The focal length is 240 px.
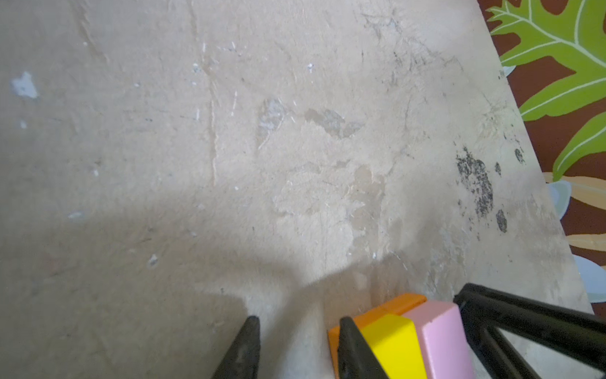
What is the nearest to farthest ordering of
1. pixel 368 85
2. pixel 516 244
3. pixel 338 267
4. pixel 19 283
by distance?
1. pixel 19 283
2. pixel 338 267
3. pixel 368 85
4. pixel 516 244

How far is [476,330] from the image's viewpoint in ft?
0.39

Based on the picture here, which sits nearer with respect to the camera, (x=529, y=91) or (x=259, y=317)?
(x=259, y=317)

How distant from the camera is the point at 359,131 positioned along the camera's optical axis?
153mm

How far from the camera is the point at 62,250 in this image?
0.07 meters

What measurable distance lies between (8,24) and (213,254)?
9.9 centimetres

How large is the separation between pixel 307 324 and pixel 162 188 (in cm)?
8.2

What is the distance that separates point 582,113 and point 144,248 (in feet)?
1.54

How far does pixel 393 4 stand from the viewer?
20.4 cm

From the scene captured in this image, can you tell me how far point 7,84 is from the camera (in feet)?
0.25

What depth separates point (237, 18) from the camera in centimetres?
12.5

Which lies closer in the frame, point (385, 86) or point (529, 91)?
point (385, 86)

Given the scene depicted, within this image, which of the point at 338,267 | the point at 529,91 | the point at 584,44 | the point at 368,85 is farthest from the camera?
the point at 529,91

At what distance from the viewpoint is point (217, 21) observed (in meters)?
0.12

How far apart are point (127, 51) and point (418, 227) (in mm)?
176

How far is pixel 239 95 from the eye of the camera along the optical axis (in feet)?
0.38

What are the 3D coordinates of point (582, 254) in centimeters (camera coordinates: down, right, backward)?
(8.3, 38.3, -34.0)

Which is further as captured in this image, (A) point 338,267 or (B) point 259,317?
(A) point 338,267

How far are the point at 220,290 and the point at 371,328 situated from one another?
65 millimetres

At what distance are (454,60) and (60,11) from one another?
0.28m

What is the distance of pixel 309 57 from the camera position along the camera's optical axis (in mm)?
145

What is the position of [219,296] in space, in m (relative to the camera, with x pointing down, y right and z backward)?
(0.039, -0.033, -0.095)

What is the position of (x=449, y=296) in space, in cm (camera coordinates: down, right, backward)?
(6.7, 9.8, -16.4)
